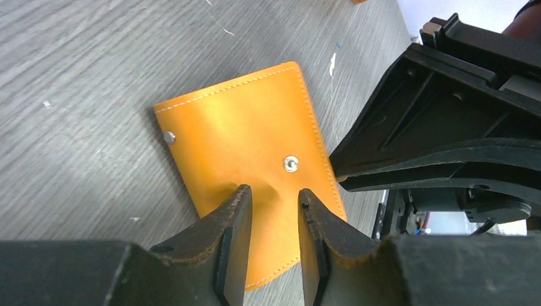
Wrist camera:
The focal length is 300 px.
(1) Find the distance between the surface at <271, 141> and the camera. Write numbers in words.
Solution: Fifteen centimetres
(2) Find the distance between the surface at <234, 152> and the camera. Write numbers in words.
Solution: Fourteen centimetres
(3) Find the distance between the surface at <454, 136> and the camera. Write numbers in words.
Solution: Fifteen centimetres
(4) Find the distance between the surface at <197, 102> and the camera. Write numbers in words.
Solution: Thirteen centimetres
(5) Find the distance between the surface at <194, 122> and the camera. Write numbers in words.
Solution: Thirteen centimetres
(6) Find the distance between the surface at <455, 1> and the camera. Write numbers in words.
Solution: Forty-nine centimetres
(7) Not the pixel distance, the real one: how far is the surface at <92, 47> from the surface at <455, 1>? Write numbers in words.
Solution: Fifty-six centimetres
(8) How far off is the surface at <92, 47> from whoever took this picture? Write numbers in words.
Solution: Thirteen centimetres
